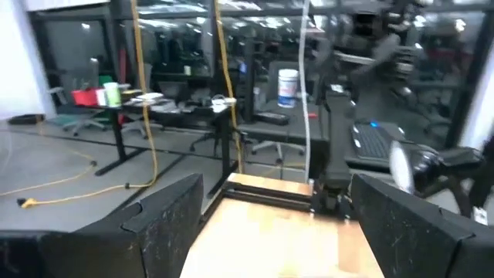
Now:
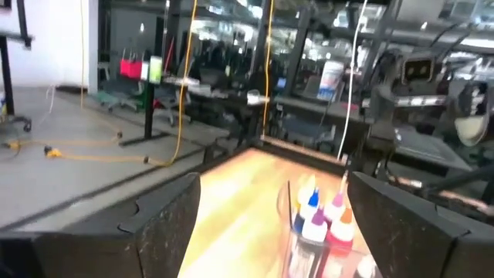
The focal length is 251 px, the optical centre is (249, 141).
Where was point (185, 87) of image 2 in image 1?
[148, 108]
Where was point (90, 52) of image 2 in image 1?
[37, 77]
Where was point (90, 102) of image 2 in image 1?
[51, 130]
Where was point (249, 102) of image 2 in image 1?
[216, 111]
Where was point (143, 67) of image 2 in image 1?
[99, 95]
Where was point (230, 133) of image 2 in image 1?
[205, 133]
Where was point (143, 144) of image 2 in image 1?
[121, 168]
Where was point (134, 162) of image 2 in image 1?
[116, 190]
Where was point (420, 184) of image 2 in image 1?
hidden
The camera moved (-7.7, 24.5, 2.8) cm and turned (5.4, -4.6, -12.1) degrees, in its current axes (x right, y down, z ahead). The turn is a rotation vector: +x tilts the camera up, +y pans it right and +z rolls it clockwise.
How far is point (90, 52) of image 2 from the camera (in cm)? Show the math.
In image 1: (37, 77)
Lens distortion: small
With the camera's turn undone = (37, 77) rotated by (-5.4, 4.6, 12.1) degrees = (88, 67)
Disparity in y = 67 - 52 = 15 px
Pixels from centre = 67 - 141 = -74 px
Depth = (focal length * move down - pixels from centre * move ahead) / disparity = (251 * 24.5 - (-74) * 2.8) / 15 = (6149.5 - (-207.2)) / 15 = 6356.7 / 15 = 423.8 cm
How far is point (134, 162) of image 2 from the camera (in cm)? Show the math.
In image 1: (116, 190)
Lens distortion: small
With the camera's turn undone = (116, 190) rotated by (-5.4, 4.6, 12.1) degrees = (129, 186)
Disparity in y = 186 - 162 = 24 px
Pixels from centre = 186 - 141 = 45 px
Depth = (focal length * move down - pixels from centre * move ahead) / disparity = (251 * 24.5 - 45 * 2.8) / 24 = (6149.5 - 126) / 24 = 6023.5 / 24 = 251.0 cm
